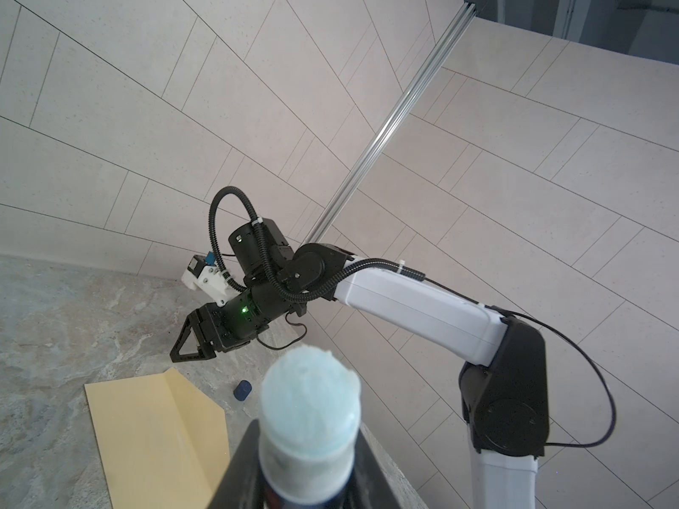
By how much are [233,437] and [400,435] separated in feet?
1.566

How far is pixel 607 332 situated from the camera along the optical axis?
2.075 feet

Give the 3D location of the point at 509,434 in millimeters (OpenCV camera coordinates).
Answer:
(170, 171, 309)

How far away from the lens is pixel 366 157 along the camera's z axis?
906 mm

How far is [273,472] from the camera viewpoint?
0.202 ft

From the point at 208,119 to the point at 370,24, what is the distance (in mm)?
420

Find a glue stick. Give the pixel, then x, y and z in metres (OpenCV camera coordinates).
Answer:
(310, 409), at (-0.007, 0.032, 0.061)

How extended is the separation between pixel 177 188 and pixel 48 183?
0.206m

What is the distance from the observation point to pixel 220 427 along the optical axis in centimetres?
41.6

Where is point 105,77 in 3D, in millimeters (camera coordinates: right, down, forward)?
(-356, -251, 397)

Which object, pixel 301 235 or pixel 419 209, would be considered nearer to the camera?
pixel 419 209

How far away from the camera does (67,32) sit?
34.8cm

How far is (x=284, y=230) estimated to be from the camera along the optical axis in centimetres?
85.7

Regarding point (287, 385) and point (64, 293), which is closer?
point (287, 385)

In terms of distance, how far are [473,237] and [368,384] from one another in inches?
17.86

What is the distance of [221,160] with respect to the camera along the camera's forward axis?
0.598m

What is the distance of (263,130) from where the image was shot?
2.073ft

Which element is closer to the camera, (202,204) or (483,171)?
(202,204)
